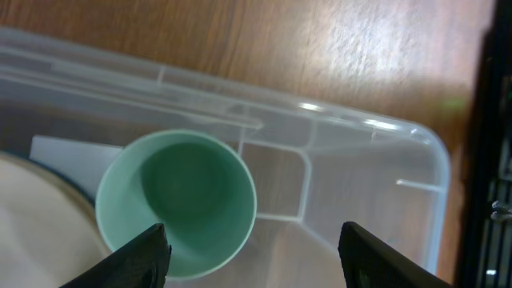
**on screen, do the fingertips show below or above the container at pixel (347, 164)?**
below

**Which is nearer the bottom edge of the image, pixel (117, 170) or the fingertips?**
the fingertips

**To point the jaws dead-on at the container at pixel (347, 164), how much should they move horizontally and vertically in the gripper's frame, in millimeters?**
right 98 millimeters, then down 70 millimeters

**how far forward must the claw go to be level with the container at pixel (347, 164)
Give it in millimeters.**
171 millimeters

